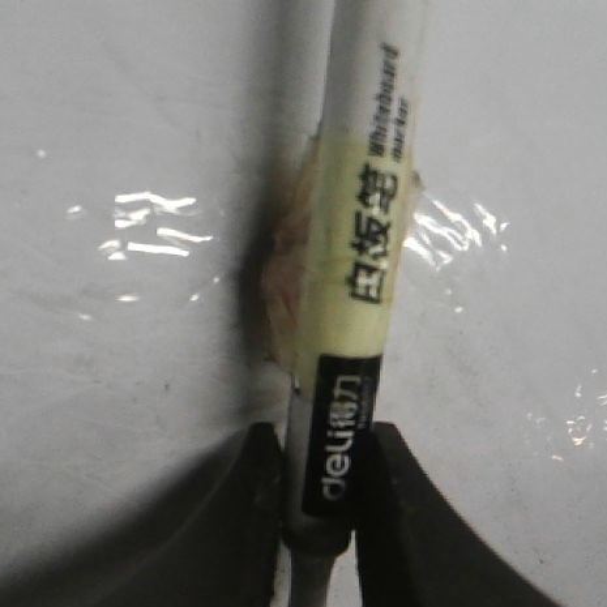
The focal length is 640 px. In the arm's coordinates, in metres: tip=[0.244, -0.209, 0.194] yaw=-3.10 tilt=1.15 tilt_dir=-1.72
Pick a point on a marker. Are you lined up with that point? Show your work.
Marker: at (359, 196)
Going straight down, the gripper lands at: (322, 470)
Gap right in the image: about -0.018 m (as if seen from straight overhead; perspective puts the point's pixel right of the landing spot)
Gap up in the image: about 0.012 m
Image right, in the arm's axes = (cos(yaw), sin(yaw)) = (cos(-3.10), sin(-3.10)) = (-0.999, -0.042)
Image up, in the arm's axes = (-sin(yaw), cos(yaw)) = (0.042, -0.999)
Move = gap right * image right + gap up * image up = -0.018 * (-0.999, -0.042) + 0.012 * (0.042, -0.999) = (0.018, -0.011) m
Goal = tip + move = (0.244, -0.209) + (0.018, -0.011) = (0.262, -0.220) m
Length of the move = sqrt(0.018^2 + (-0.011)^2) = 0.021 m
Lined up (within 0.02 m)? 0.021 >= 0.02, so no
